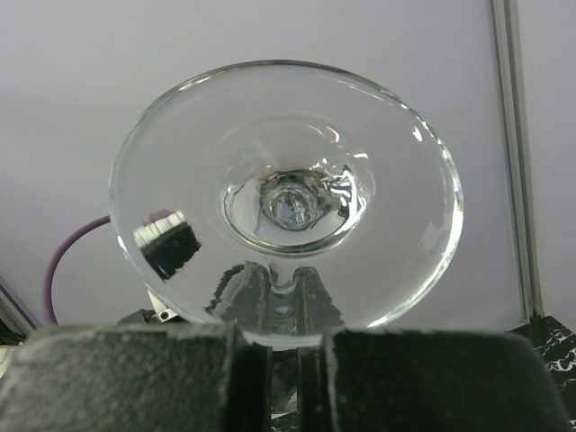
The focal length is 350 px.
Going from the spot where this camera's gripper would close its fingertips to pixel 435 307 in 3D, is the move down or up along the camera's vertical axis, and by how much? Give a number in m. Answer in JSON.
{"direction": "down", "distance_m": 0.183}

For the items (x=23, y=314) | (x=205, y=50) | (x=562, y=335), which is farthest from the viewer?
(x=562, y=335)

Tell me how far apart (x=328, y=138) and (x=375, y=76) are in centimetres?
56.3

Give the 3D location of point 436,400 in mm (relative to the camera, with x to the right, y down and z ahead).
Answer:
(13, 16, 30)

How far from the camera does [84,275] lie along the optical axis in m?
0.687

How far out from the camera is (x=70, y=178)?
0.613 m

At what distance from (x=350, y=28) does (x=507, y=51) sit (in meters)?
0.281

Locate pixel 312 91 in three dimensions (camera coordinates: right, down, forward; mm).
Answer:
(6, -38, 105)

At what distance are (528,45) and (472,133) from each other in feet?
0.530

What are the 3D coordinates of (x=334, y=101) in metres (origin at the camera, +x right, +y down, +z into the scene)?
(0.013, -0.036, 0.106)

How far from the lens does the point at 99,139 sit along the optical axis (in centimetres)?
59.4

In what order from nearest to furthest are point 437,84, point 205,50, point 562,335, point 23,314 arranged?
point 205,50 → point 437,84 → point 23,314 → point 562,335

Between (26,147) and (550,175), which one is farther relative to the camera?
(550,175)

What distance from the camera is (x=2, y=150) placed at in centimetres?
58.3

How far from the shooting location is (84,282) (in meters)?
0.692

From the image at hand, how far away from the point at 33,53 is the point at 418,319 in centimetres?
89.4

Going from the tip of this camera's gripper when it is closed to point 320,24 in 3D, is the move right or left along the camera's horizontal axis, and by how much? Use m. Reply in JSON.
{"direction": "right", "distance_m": 0.049}

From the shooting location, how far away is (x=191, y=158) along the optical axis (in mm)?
103

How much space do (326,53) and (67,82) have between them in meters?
0.421

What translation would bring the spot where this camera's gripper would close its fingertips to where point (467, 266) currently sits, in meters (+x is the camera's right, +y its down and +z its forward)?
(0.393, 0.085, 0.630)

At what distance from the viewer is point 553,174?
2.063ft

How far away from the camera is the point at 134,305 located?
2.373ft

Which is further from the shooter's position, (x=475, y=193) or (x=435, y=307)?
(x=435, y=307)

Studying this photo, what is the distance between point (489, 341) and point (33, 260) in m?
0.810

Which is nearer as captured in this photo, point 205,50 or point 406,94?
point 205,50

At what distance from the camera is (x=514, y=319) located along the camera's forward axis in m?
0.853

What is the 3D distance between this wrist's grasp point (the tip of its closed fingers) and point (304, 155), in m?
0.055
